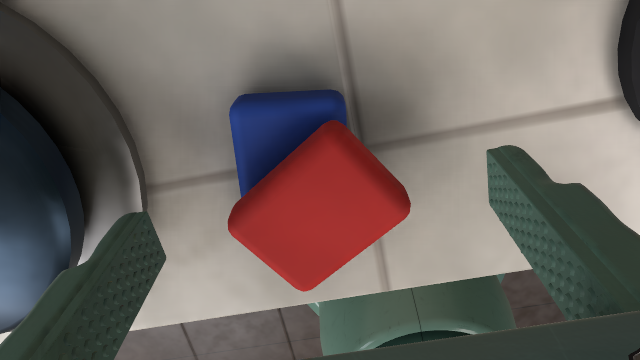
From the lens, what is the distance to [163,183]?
0.183 metres

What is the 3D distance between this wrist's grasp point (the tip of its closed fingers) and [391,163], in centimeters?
4.2

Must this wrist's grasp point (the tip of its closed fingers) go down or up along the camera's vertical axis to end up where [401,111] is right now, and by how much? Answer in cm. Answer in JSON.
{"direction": "up", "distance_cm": 3.4}

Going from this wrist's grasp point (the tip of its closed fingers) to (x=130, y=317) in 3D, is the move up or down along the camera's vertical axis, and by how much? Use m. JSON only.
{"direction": "down", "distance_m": 0.030}

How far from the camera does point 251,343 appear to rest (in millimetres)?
1395

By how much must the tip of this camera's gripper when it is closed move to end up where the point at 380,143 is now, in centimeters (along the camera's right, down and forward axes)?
(2.4, -2.3, 2.2)

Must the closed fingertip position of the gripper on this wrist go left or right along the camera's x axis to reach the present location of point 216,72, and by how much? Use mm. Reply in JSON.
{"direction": "left", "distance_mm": 36}

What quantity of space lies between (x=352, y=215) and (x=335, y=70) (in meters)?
0.053

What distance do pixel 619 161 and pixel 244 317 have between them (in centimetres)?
128.9

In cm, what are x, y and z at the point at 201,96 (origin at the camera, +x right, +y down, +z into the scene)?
(-4.3, -3.0, 16.8)

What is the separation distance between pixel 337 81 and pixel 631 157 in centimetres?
11.7

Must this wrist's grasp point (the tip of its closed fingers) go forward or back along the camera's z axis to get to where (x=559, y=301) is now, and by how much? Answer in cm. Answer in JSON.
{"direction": "back", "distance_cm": 4.8}

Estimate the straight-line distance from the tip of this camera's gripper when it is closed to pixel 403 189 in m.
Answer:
0.029

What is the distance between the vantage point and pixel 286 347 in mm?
1400

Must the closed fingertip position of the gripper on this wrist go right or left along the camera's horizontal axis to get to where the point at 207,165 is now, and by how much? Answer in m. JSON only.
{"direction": "left", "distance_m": 0.043}

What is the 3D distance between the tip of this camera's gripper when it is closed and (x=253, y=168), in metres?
0.027

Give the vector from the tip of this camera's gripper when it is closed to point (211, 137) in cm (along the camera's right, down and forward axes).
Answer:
(-4.0, -2.5, 2.2)

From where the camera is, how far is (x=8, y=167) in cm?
14.5

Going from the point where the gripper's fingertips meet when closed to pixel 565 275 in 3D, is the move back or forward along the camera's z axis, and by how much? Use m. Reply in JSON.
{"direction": "back", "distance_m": 0.054}

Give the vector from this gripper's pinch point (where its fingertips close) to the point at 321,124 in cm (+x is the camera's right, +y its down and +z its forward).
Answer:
(0.2, -2.7, 0.0)
